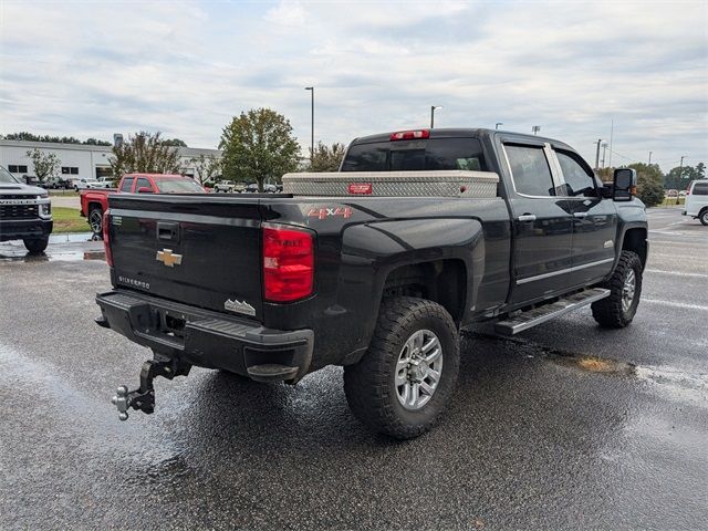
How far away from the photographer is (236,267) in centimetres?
304

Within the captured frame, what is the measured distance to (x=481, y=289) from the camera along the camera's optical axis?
4.11m

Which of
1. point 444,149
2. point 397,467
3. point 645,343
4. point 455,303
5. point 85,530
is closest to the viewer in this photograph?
point 85,530

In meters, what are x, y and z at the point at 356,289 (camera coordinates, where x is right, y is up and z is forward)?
(0.02, -0.13, 3.15)

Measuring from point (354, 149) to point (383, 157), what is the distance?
0.42 m

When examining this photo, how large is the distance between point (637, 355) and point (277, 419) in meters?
3.65

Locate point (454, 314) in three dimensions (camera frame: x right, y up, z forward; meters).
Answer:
(0.72, -0.36, 4.04)

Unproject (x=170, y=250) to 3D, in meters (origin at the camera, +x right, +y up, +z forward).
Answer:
(-1.13, 0.09, 3.45)

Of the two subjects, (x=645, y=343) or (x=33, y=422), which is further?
(x=645, y=343)

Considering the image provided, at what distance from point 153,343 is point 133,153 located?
77.0 feet

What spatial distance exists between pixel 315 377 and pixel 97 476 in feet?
6.46

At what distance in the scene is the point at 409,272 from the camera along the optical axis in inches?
146

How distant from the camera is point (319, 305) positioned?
2990 millimetres

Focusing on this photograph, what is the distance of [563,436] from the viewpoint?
367 cm

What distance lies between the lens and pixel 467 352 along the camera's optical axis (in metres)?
5.45

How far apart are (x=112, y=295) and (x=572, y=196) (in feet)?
13.6

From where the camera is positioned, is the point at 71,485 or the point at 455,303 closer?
the point at 71,485

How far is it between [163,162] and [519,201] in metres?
23.5

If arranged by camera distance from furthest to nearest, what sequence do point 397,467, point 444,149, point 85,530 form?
1. point 444,149
2. point 397,467
3. point 85,530

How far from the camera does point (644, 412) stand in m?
4.09

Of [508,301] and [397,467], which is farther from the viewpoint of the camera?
[508,301]

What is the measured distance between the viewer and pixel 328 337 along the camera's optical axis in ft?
10.0

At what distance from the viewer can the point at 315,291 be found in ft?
9.72
